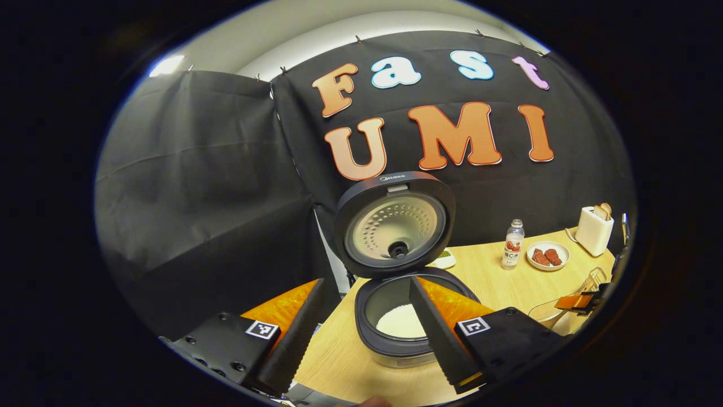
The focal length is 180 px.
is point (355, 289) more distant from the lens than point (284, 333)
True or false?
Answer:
true
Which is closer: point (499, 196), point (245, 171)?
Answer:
point (499, 196)
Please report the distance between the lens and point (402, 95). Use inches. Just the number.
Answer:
24.8
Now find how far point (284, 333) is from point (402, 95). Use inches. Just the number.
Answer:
34.1
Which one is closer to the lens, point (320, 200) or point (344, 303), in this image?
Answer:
point (344, 303)
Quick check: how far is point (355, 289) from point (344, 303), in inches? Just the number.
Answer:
3.3
